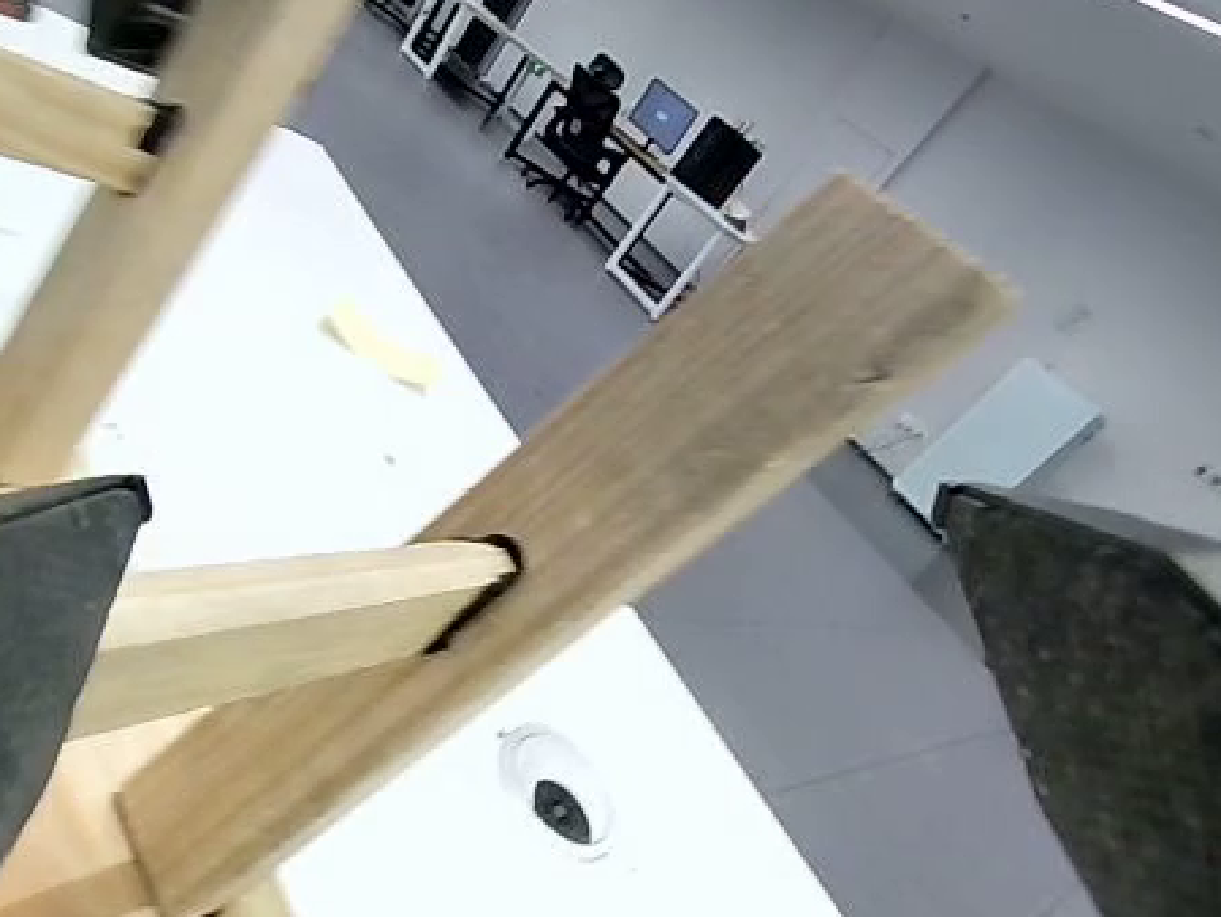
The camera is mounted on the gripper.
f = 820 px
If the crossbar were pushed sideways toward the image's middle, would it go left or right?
right
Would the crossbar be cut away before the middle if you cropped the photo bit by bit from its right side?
no
